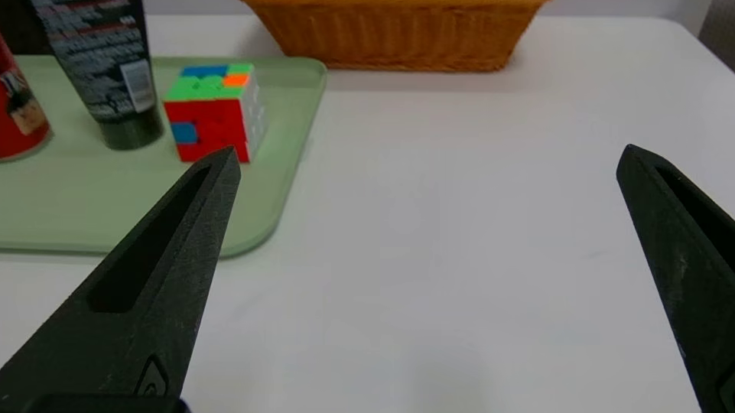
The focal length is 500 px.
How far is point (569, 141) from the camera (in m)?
0.399
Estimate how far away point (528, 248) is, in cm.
30.5
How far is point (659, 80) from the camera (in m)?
0.481
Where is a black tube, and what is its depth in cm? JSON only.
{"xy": [86, 4], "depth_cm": 33.7}
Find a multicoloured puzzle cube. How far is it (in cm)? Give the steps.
Pixel: (212, 102)
Edge pixels: (168, 118), (264, 111)
Apparent size = sqrt((264 - 168)**2 + (118 - 111)**2) = 96 px
Actual size ~ 7.1 cm
Distance from the camera = focal length * actual size / apparent size = 500 * 7.1 / 96 = 37.0 cm
